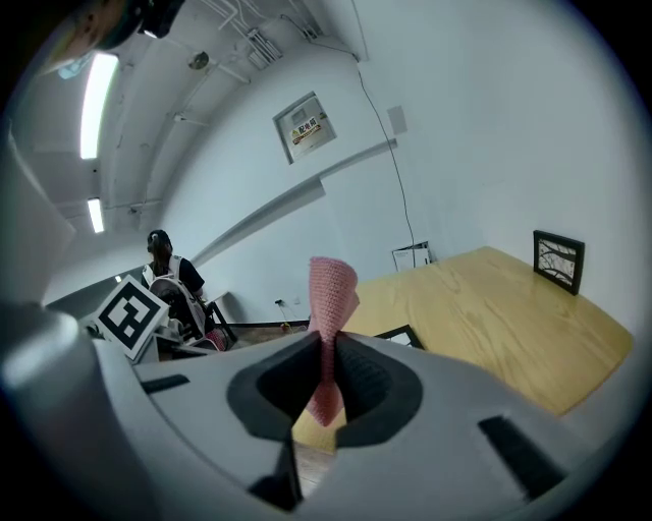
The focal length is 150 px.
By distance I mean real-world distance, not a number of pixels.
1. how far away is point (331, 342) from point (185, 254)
3.499 m
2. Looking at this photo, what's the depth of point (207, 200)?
1.711 m
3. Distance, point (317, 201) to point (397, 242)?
0.766 m
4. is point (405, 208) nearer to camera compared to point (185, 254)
yes
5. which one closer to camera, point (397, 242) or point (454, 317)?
point (454, 317)
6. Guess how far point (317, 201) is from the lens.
1.325 m
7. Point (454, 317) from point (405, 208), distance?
0.943 m
